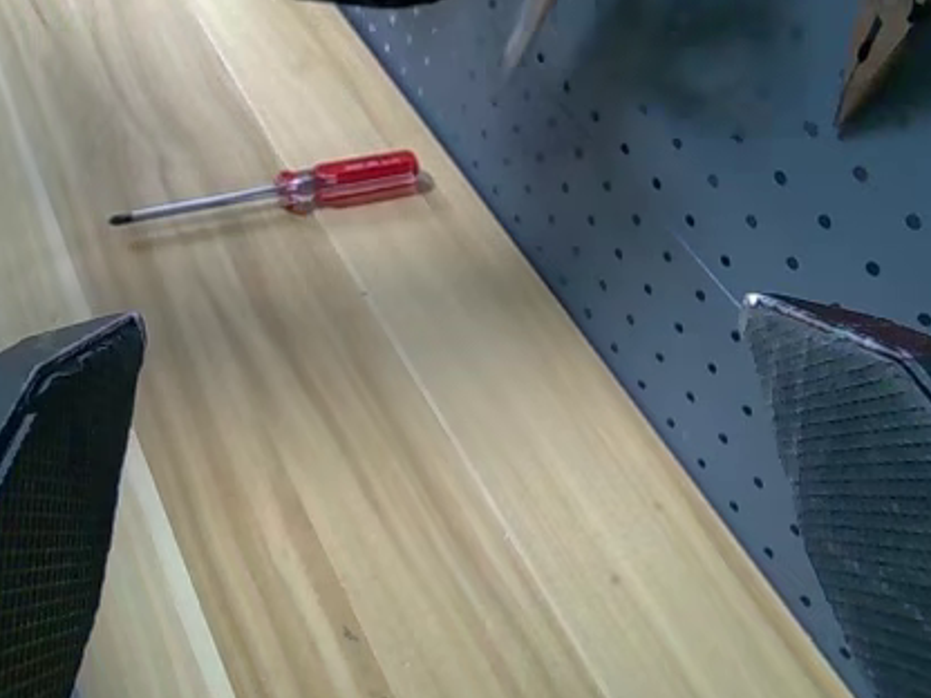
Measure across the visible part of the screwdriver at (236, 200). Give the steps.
Actual size ≈ 18.6 cm
Opposite edges: (110, 222), (419, 170)
Apparent size = sqrt((419 - 110)^2 + (222 - 170)^2) = 313 px
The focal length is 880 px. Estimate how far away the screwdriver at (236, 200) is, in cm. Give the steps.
Depth = focal length * actual size / apparent size = 880 * 18.6 / 313 = 52.3 cm
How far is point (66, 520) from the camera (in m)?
0.08
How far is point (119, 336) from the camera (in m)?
0.10
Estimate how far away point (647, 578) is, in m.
0.39
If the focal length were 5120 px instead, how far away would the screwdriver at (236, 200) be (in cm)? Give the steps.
Depth = focal length * actual size / apparent size = 5120 * 18.6 / 313 = 304.3 cm
